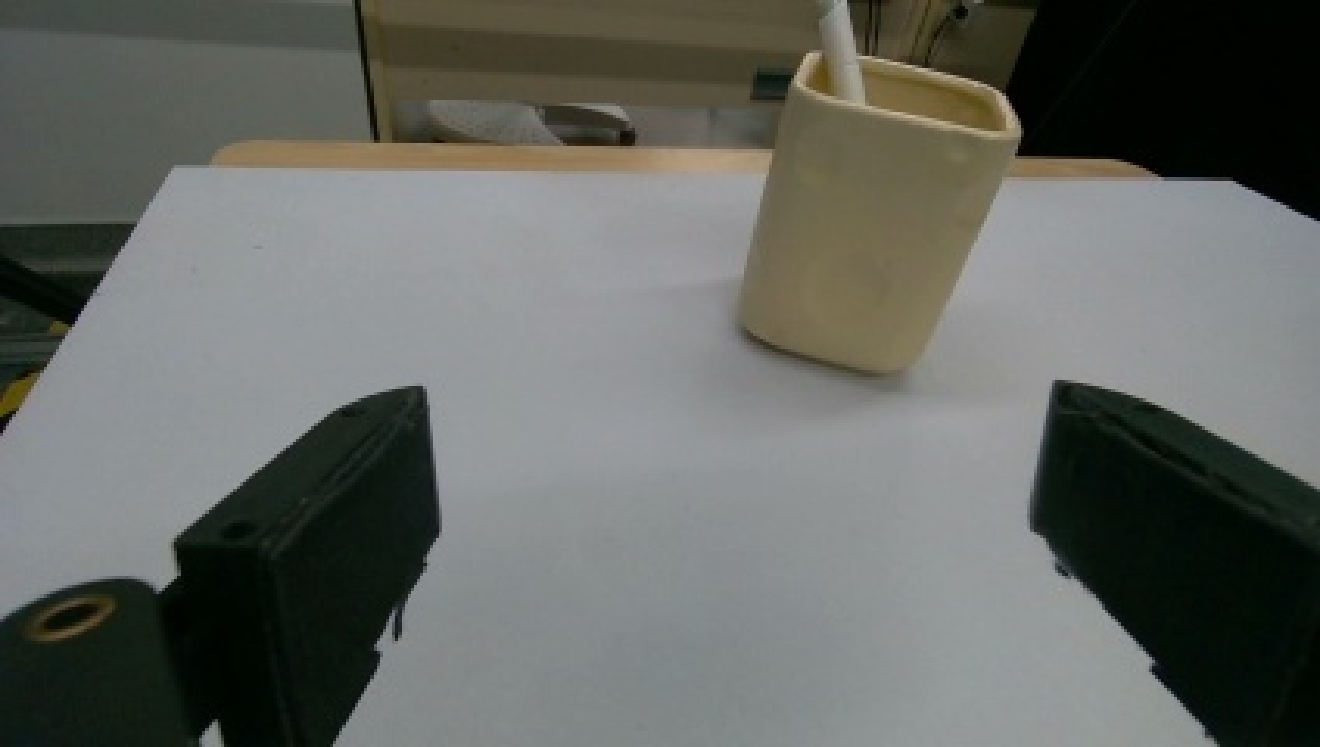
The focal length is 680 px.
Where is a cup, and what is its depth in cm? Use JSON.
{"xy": [885, 163], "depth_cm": 23.7}
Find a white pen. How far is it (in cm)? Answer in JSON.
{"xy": [851, 70], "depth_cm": 27.5}
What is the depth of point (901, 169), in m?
0.237
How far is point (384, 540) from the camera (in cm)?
7.7
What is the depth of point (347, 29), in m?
1.204
